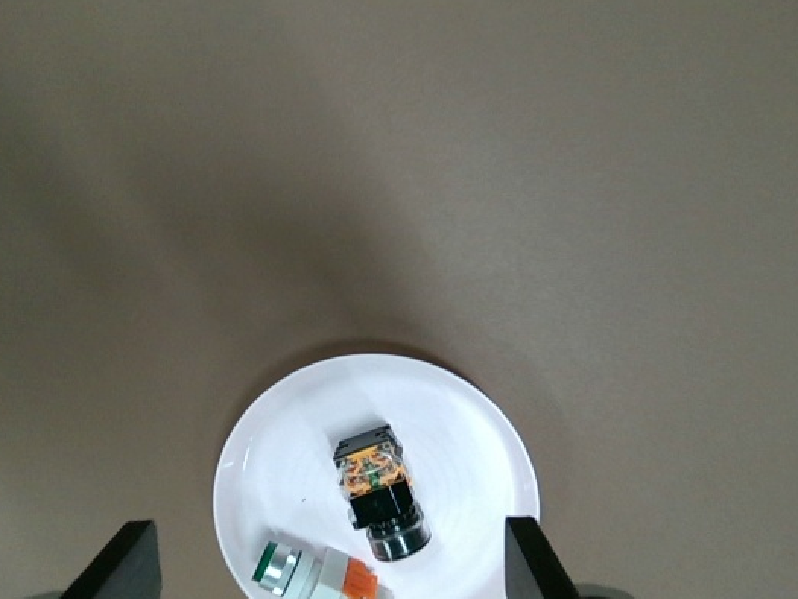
From the lens, the white plate at (277, 485) is about 34.6 centimetres away.
The left/right gap between the gripper fingers and the white plate at (277, 485) measures 4.2 centimetres to the left.
